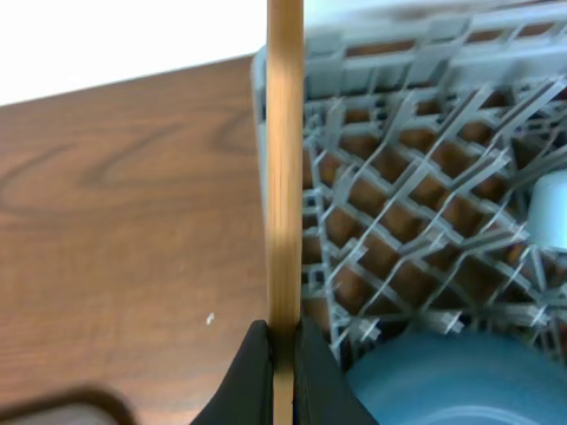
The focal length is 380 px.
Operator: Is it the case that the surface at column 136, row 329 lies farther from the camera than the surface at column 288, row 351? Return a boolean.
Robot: True
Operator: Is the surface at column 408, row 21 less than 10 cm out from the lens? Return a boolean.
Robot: False
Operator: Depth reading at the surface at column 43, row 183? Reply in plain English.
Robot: 38.2 cm from the camera.
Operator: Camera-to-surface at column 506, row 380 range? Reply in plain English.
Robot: About 22.2 cm from the camera.
